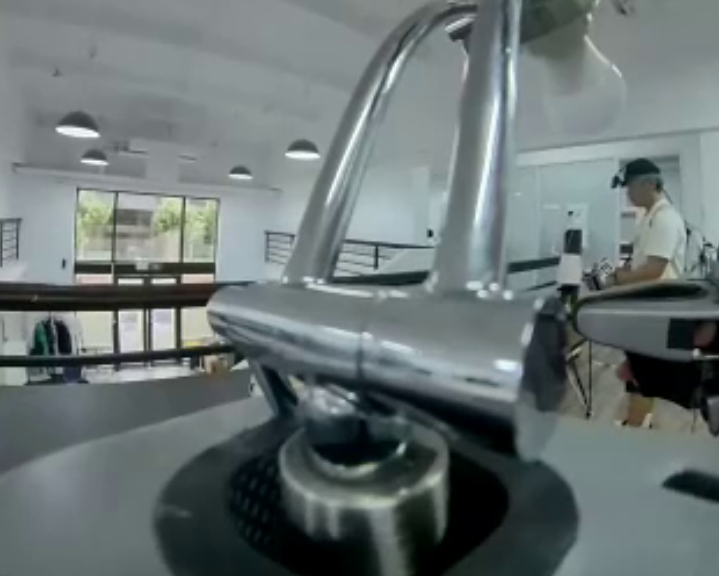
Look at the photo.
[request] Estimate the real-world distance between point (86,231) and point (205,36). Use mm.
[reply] 5651 millimeters
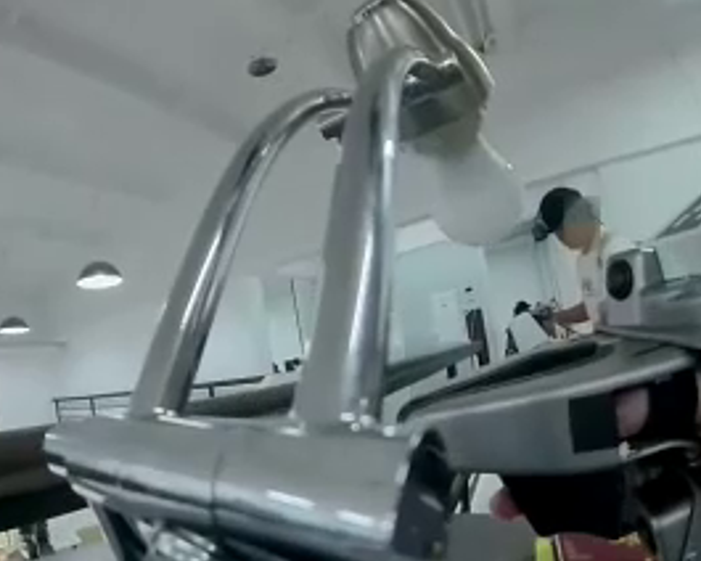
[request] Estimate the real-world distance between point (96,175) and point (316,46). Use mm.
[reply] 2907 millimeters
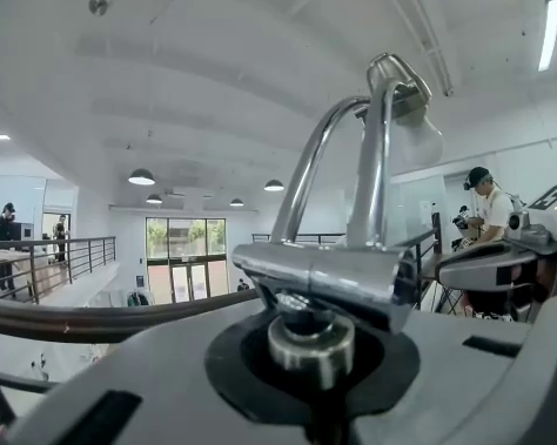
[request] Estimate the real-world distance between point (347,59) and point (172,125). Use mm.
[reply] 3985 millimeters
